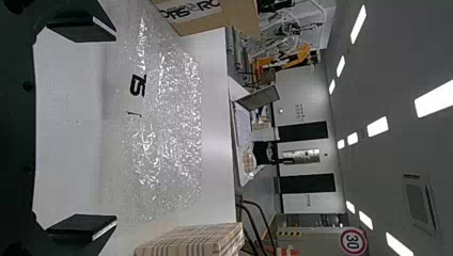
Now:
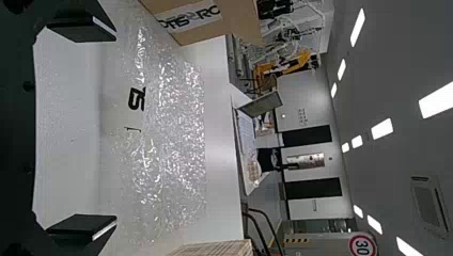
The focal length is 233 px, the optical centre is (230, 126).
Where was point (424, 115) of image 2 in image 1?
[419, 115]
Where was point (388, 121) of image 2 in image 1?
[384, 119]
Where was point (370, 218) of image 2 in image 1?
[361, 213]
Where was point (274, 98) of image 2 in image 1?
[271, 92]
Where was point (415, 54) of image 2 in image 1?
[413, 54]
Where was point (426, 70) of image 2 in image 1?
[424, 70]
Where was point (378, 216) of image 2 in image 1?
[370, 211]
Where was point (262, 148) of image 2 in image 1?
[258, 141]
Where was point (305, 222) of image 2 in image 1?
[298, 216]
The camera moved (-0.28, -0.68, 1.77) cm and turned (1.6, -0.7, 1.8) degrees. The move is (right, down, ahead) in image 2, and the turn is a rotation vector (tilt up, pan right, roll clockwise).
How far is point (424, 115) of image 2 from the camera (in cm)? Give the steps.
In image 1: (419, 115)
Lens distortion: small
Corrected for the turn = (419, 115) rotated by (-1.6, 0.7, -1.8) degrees = (423, 115)
Shift in x = 423 - 424 = -1 px, too small to triangulate
Depth ~ 311.0 cm
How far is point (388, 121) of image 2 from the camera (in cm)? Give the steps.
In image 1: (384, 119)
Lens distortion: small
Corrected for the turn = (384, 119) rotated by (-1.6, 0.7, -1.8) degrees = (388, 121)
Shift in x = 388 - 388 = 0 px, too small to triangulate
Depth ~ 446.7 cm
